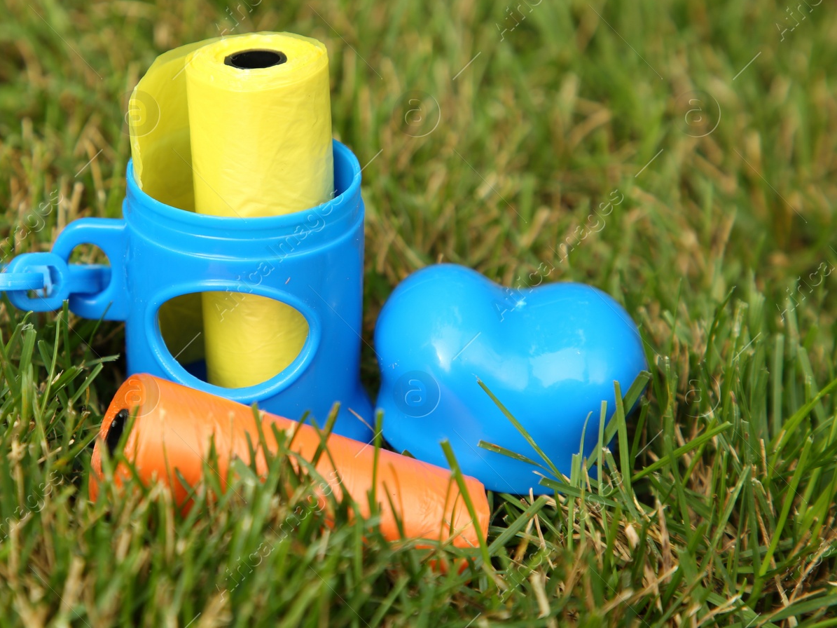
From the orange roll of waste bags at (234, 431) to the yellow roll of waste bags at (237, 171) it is 3.9 cm.
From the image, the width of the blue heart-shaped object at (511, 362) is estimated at 4.1 cm.
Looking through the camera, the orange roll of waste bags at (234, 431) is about 22.9 cm away.
